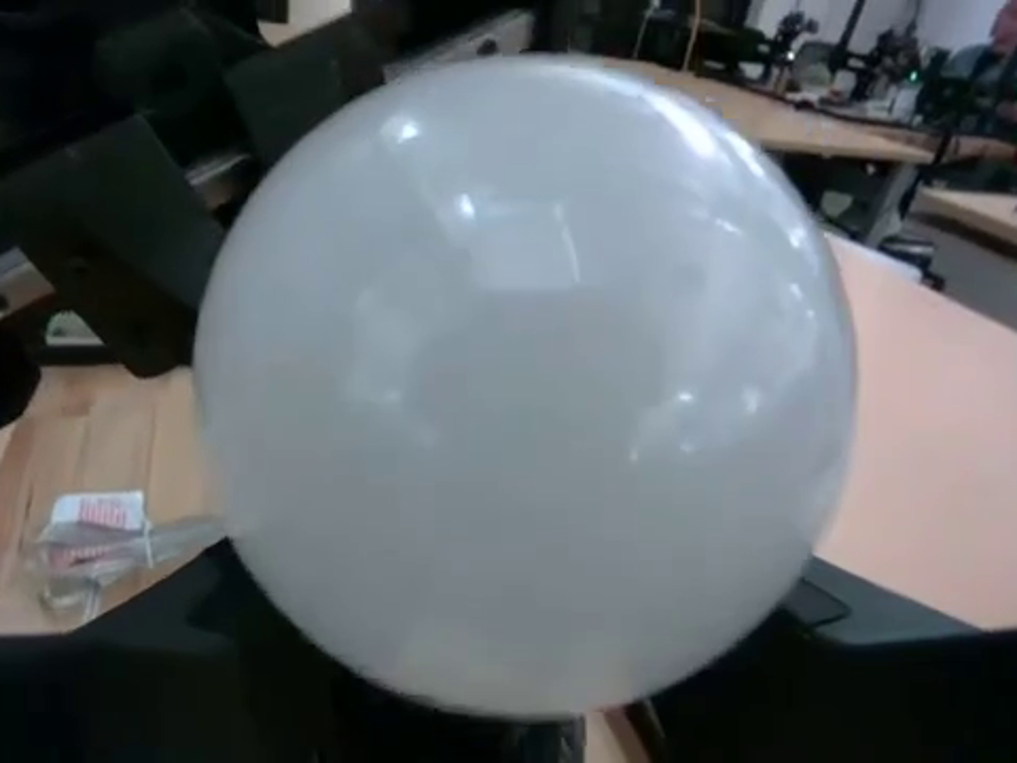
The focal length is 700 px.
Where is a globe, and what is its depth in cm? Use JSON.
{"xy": [520, 382], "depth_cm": 6.3}
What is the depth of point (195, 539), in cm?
40.9
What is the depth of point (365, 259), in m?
0.067
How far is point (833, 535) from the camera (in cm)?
48.6
